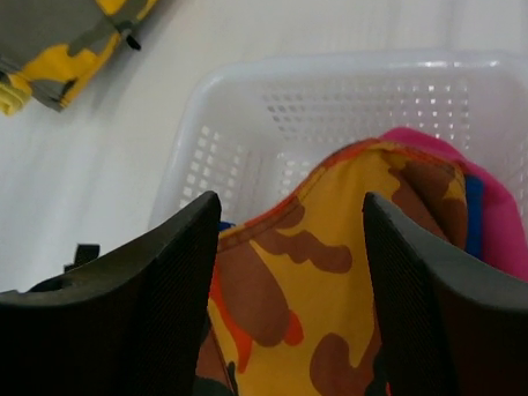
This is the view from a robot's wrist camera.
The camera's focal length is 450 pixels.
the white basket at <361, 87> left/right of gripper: right
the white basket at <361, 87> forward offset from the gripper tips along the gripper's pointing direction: 16.0 cm
